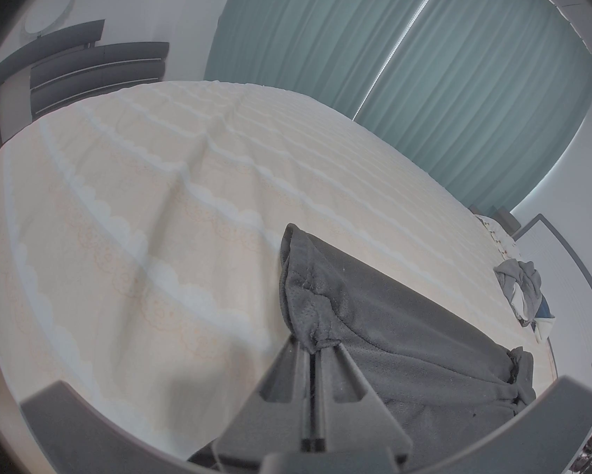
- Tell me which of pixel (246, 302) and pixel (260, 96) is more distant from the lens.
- pixel (260, 96)
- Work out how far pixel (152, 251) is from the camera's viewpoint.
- 0.102 m
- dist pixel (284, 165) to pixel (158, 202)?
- 0.158 m
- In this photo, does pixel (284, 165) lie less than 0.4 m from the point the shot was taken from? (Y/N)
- Y
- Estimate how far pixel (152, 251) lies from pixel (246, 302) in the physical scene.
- 0.071 m
